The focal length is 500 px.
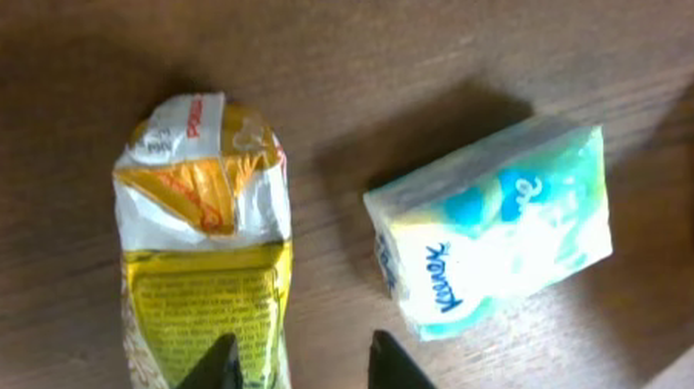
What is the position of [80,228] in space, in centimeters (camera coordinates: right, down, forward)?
(-8.0, 1.0, 14.4)

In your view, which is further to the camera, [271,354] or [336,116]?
[336,116]

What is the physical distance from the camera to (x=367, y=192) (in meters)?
0.171

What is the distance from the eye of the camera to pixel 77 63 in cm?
13.0

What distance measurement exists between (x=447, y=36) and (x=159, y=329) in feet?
0.408

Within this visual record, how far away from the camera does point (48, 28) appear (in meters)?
0.125

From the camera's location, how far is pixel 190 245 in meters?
0.111

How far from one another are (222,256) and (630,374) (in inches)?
8.96

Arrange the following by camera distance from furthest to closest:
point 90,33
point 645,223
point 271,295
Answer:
point 645,223 > point 90,33 > point 271,295

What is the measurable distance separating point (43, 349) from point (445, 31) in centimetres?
16.4

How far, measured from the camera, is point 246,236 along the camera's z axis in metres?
0.110

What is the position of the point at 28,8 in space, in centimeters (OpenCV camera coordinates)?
(-8.3, -4.9, 12.3)

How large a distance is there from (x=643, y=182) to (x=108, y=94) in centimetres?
20.7

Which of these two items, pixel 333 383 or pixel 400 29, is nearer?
pixel 400 29

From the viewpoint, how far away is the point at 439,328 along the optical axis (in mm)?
170

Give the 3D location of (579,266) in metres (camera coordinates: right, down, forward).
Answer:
(0.079, 0.025, 0.177)

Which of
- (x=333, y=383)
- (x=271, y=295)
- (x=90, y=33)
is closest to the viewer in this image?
(x=271, y=295)

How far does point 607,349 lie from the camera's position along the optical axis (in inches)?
9.43

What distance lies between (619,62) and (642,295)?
0.110 meters

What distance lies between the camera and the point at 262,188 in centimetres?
10.8

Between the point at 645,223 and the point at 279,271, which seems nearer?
the point at 279,271

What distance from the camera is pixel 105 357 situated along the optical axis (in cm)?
15.8

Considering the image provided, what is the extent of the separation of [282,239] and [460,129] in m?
0.091
